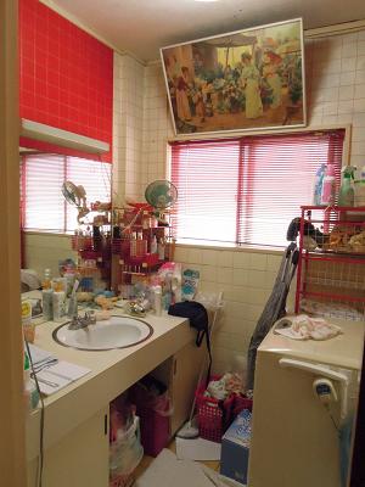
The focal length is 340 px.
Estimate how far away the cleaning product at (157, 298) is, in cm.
204.4
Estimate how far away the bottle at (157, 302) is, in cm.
204.4
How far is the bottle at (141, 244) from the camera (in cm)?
226.9
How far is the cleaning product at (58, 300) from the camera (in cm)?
188.6
